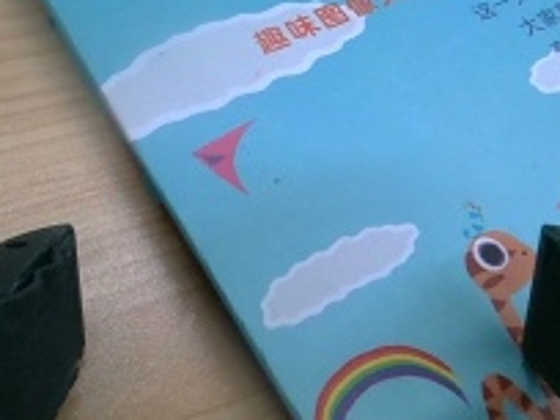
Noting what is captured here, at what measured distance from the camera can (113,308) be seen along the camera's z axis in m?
0.106

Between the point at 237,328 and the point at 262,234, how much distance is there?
0.059ft

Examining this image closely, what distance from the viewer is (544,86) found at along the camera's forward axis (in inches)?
5.18

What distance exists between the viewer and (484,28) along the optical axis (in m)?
0.137

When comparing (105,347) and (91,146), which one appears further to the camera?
(91,146)

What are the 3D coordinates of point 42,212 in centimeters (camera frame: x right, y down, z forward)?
(-4.6, 0.1, 11.1)

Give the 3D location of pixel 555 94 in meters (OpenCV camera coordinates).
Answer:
(0.059, -0.025, 0.131)

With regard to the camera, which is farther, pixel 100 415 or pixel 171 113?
pixel 171 113

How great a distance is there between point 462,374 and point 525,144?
2.00 inches

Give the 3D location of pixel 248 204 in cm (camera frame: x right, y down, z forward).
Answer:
(-0.6, -0.1, 11.0)

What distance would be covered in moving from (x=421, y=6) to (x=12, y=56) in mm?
92

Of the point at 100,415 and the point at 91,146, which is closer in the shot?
the point at 100,415

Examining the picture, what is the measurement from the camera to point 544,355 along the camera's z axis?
0.087 metres

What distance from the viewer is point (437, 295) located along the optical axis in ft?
0.348

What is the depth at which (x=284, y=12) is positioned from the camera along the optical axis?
0.435ft

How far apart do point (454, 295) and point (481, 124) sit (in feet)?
0.127

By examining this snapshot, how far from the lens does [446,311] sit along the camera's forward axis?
105 millimetres

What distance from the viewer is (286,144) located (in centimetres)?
11.7

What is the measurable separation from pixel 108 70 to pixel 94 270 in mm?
41

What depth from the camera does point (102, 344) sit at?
4.00 inches

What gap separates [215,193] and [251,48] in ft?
0.118
